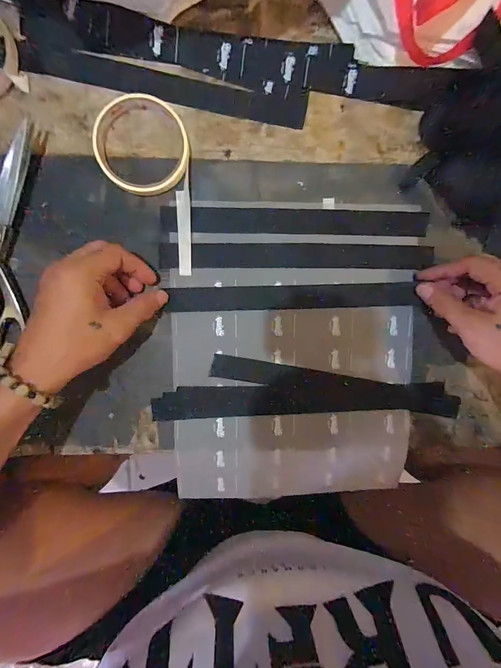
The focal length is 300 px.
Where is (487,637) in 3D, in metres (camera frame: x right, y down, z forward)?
(0.161, 0.206, 0.206)

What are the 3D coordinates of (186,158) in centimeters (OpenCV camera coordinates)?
(-6.2, -16.9, 29.1)

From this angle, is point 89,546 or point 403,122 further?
point 89,546

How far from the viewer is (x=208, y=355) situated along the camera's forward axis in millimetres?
322

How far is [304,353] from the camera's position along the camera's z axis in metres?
0.328

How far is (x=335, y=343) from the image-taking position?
1.077 ft

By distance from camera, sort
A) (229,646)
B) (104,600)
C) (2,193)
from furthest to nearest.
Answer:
(104,600) → (2,193) → (229,646)

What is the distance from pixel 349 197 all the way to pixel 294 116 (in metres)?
0.096

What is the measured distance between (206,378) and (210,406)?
31 millimetres

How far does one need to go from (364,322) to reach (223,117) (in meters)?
0.251

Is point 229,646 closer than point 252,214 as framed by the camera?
Yes

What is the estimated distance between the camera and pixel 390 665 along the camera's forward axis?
209mm

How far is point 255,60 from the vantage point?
29.3 cm

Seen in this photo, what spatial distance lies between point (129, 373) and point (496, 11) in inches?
19.07

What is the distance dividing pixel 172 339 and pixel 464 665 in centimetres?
32.6

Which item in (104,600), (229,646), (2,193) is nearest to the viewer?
(229,646)

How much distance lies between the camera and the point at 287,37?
0.293m

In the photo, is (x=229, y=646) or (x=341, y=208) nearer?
(x=229, y=646)

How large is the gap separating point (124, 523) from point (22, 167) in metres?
0.403

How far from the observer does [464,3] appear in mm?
276

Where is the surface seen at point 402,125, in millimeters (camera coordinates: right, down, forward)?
(155, -213, 308)

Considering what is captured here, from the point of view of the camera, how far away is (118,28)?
27.7 centimetres

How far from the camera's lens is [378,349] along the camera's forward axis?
0.331 m
